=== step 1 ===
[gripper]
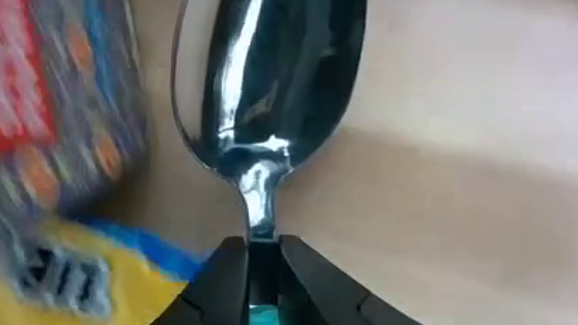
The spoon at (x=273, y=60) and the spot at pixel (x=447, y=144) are 0.045 metres apart.
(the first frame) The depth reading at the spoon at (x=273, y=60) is 0.099 metres.
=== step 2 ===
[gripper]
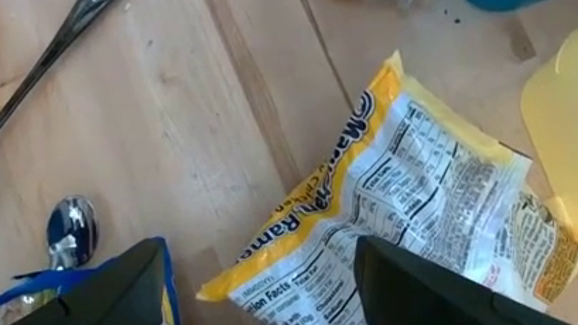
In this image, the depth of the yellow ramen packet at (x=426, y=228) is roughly 0.173 metres.
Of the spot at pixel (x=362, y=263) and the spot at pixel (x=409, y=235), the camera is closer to the spot at pixel (x=362, y=263).
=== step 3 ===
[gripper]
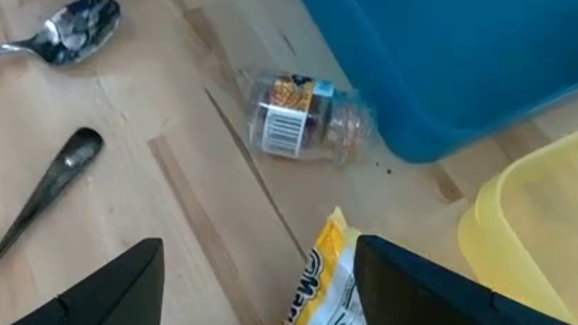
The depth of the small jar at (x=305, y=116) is 0.218 metres.
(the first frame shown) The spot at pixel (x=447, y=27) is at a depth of 0.108 metres.
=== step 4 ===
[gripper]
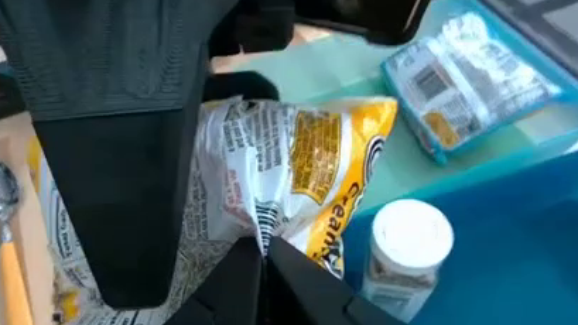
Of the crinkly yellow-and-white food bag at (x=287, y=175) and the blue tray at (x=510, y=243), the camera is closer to the crinkly yellow-and-white food bag.
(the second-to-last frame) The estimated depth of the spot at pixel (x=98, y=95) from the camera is 0.263 metres.
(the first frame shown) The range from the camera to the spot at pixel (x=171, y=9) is 0.111 metres.
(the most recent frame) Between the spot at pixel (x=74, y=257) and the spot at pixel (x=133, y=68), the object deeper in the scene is the spot at pixel (x=74, y=257).
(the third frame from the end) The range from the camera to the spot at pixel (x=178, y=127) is 0.230 metres.
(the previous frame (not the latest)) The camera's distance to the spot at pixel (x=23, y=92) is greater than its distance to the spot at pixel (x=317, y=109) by 0.043 metres.
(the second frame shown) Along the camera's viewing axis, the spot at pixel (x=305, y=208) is 0.201 metres out.
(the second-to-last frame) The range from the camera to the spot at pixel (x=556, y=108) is 0.265 metres.
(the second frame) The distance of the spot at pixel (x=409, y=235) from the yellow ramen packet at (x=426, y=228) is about 0.008 metres.
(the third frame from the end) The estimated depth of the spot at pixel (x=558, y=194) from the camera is 0.219 metres.
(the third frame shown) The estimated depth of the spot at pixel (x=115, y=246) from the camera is 0.235 metres.
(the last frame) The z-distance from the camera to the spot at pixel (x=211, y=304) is 0.071 metres.
